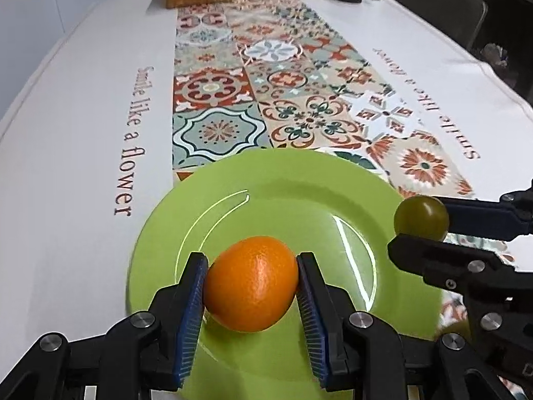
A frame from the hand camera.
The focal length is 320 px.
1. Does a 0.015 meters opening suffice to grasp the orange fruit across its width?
Nope
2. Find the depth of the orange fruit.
0.095 meters
